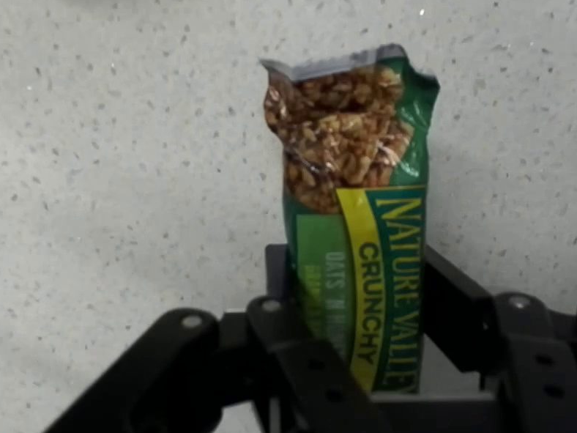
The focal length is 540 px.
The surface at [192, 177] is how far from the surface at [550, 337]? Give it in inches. 6
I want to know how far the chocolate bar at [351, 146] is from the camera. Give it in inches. 6
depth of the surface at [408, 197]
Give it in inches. 6
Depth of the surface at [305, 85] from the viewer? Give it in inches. 6
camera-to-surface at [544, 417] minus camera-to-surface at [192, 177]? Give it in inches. -5
